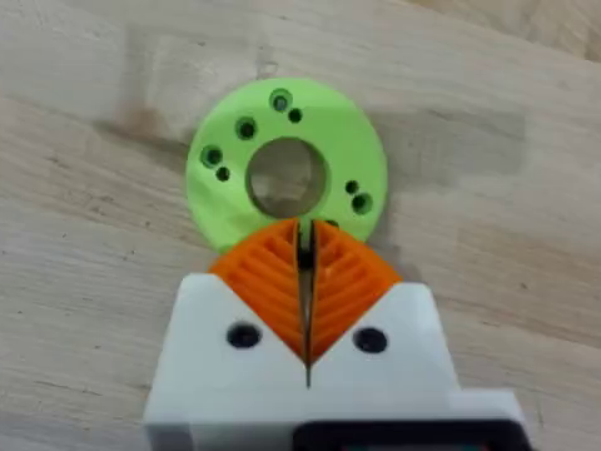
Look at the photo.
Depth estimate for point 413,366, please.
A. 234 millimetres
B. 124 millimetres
B
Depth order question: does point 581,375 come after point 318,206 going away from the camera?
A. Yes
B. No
A
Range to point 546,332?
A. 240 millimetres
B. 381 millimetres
A
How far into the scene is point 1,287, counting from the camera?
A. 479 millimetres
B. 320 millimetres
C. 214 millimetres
C
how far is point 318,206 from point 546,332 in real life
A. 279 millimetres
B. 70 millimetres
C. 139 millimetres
C
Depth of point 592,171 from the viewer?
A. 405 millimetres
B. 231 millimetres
B
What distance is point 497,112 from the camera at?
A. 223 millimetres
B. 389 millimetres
A
